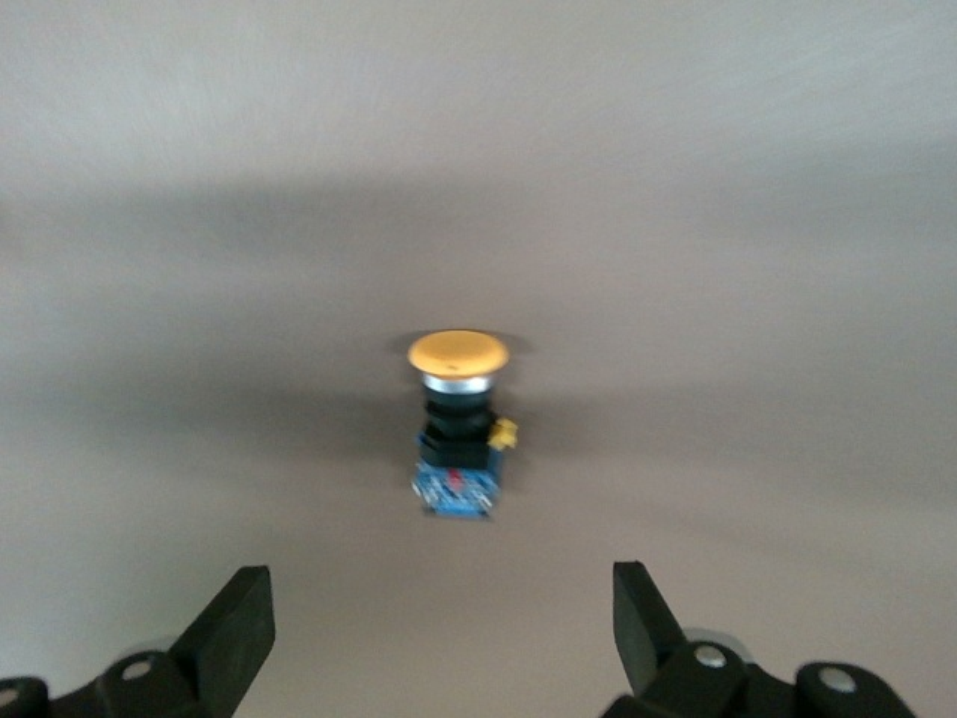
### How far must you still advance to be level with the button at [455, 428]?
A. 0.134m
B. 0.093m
B.

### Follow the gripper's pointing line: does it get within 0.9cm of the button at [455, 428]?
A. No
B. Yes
A.

